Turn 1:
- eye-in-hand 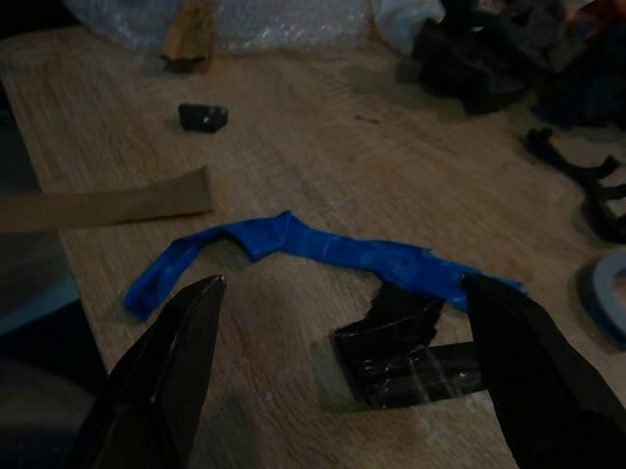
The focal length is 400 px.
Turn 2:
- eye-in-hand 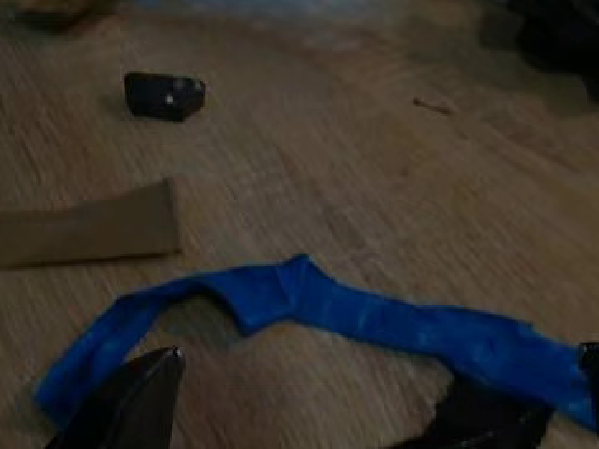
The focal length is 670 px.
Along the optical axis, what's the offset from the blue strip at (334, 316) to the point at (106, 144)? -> 58 mm.
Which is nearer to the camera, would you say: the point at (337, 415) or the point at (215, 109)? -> The point at (337, 415).
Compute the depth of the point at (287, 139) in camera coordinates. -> 285 mm.
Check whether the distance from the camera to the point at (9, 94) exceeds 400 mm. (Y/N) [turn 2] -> N.
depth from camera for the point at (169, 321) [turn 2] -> 211 mm.
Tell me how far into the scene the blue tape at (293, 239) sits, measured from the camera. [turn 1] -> 215 mm.
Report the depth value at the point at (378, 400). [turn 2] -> 195 mm.
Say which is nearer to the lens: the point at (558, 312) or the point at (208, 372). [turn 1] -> The point at (208, 372).
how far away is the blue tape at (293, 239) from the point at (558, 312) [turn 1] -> 141 mm.
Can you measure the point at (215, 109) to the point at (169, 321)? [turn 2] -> 116 mm.
